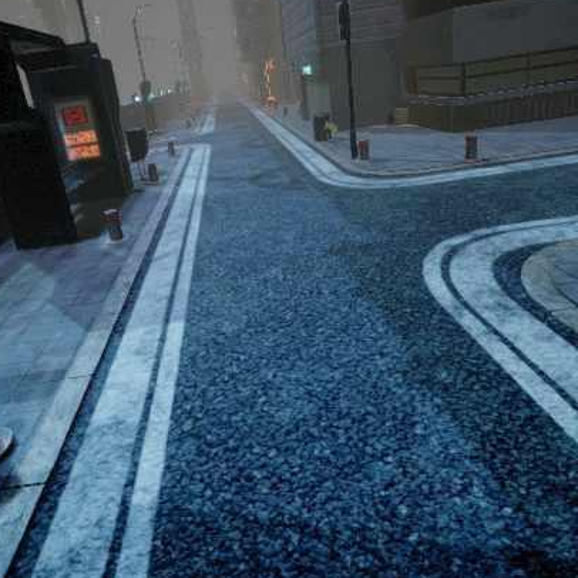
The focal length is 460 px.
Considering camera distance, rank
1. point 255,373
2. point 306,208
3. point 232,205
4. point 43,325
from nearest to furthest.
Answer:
1. point 255,373
2. point 43,325
3. point 306,208
4. point 232,205

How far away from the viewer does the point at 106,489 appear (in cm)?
322

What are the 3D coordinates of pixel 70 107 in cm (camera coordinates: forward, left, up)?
(1018, 537, 446)

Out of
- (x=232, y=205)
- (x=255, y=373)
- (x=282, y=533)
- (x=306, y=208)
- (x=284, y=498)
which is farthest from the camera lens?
(x=232, y=205)

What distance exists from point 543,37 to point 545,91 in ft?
5.08

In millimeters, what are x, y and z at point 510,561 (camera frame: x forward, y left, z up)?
(2706, -1113, -1377)

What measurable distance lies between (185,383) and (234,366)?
0.48 m

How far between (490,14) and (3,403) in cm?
1497

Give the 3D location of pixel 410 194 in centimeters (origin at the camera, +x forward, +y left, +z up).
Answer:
(887, -228, 185)

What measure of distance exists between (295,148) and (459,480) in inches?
529

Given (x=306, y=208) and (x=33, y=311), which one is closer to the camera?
(x=33, y=311)

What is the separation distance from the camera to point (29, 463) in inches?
135

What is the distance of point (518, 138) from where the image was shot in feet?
40.1

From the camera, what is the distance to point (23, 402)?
411 cm

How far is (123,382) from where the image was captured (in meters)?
4.28

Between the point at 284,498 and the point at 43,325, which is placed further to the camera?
the point at 43,325

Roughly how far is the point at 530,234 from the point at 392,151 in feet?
22.1

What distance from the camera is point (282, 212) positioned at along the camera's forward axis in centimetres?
863

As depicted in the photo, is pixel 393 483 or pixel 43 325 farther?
pixel 43 325

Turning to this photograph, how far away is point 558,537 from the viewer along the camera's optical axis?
281cm

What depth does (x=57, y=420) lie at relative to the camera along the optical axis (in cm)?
383

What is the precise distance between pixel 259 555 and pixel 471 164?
9694mm

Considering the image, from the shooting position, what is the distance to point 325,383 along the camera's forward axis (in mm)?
4067
